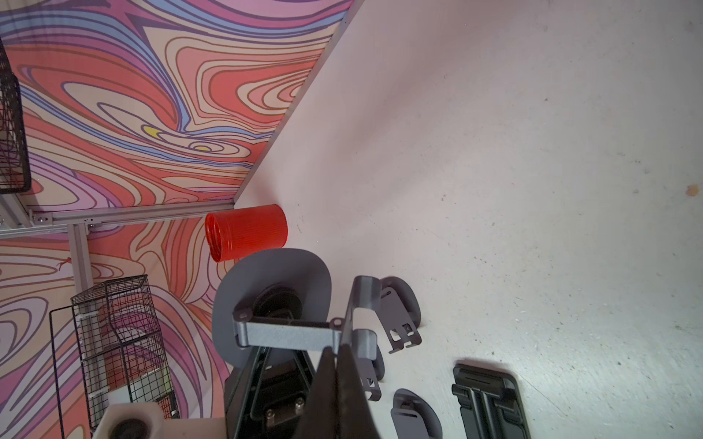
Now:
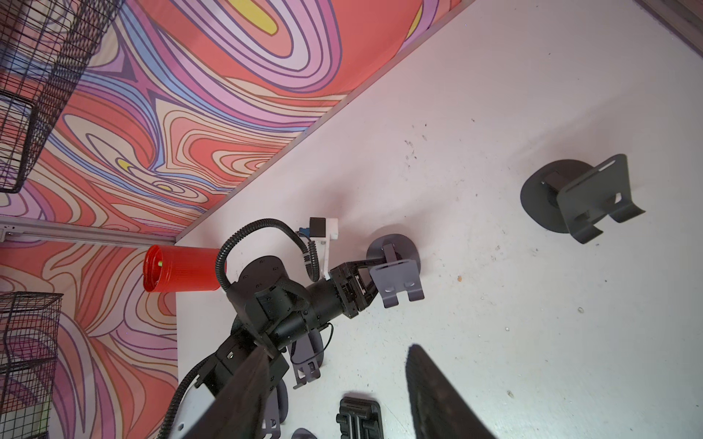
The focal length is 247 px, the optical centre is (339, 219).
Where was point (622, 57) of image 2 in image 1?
out of view
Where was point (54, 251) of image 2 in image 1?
[133, 234]
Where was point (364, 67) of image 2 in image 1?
out of view
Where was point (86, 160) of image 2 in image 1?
[114, 136]
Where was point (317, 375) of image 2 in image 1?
[418, 340]
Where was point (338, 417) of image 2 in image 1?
[455, 389]
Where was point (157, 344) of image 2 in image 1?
hidden
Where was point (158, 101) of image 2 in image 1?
[148, 30]
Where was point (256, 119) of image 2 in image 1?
[276, 19]
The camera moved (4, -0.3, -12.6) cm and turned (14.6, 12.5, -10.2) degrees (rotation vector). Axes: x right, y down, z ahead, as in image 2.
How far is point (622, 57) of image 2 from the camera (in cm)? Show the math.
In image 1: out of view, so can't triangulate
Depth by eye ~ 30.4 cm
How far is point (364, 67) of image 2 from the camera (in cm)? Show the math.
In image 1: out of view, so can't triangulate
Depth by eye ~ 51.6 cm
